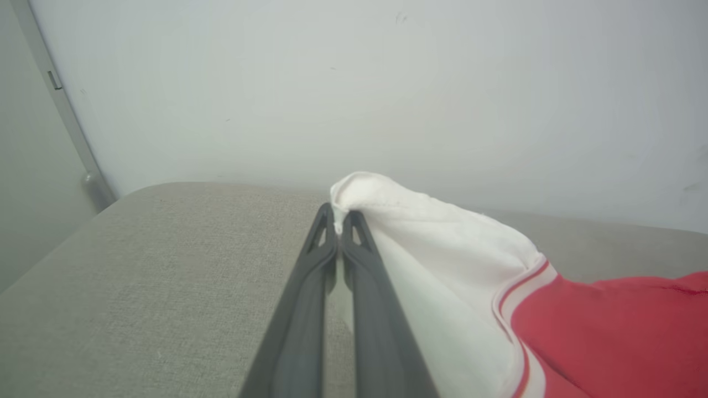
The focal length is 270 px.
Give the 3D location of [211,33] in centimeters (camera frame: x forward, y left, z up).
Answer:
(47.9, 25.0, 28.0)

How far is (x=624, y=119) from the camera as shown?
1.687 feet

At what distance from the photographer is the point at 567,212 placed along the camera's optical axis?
0.634 meters

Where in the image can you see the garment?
[442, 265]

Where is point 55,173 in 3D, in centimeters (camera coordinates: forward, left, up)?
(55.3, 63.2, 3.4)

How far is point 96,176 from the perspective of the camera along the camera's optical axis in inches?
25.59

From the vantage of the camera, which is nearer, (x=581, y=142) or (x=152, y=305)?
(x=152, y=305)

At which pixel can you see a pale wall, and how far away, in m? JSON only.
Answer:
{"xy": [332, 83], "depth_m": 0.513}

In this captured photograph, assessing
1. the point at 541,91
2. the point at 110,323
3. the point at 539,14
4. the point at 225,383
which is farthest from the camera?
the point at 541,91

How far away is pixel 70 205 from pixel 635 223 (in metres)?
1.342

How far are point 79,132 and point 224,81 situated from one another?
0.388 metres

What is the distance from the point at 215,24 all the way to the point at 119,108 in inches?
11.66

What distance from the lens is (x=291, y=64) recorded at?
0.500 m

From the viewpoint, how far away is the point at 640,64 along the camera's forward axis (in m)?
0.463

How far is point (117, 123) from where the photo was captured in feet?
1.919

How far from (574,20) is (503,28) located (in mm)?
120

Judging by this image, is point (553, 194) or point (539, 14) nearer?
point (539, 14)

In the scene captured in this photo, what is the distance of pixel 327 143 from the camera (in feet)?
1.896

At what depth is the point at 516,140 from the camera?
551mm
